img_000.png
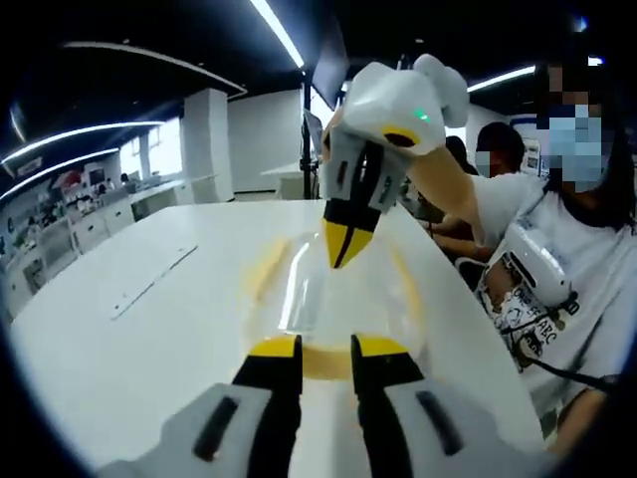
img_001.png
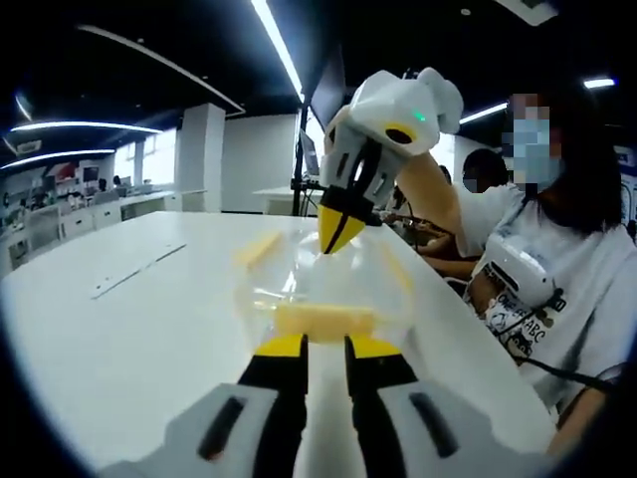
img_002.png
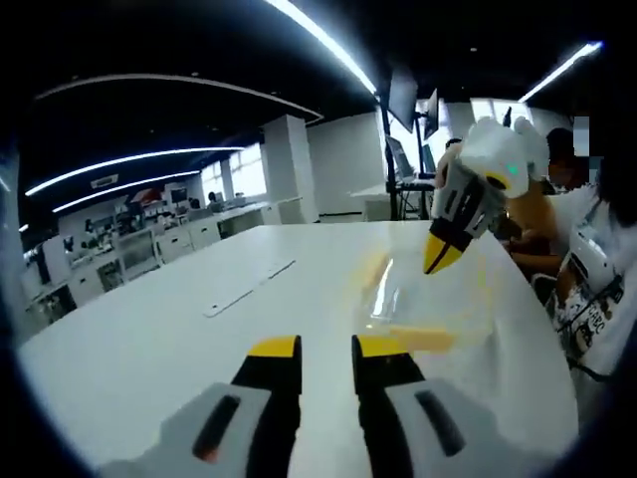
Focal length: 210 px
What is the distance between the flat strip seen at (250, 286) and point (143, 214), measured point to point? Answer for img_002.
634.0 centimetres

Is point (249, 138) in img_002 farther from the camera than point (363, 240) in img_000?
yes

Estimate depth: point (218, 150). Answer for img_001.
403.4 centimetres

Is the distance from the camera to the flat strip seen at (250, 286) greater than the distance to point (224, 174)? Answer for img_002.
no

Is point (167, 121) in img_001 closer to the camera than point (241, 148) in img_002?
yes

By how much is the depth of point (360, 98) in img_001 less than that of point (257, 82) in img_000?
347.2 centimetres

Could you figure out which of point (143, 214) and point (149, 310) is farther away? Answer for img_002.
point (143, 214)

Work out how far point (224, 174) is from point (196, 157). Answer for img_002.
108.3 centimetres

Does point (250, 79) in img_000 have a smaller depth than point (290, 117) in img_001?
yes

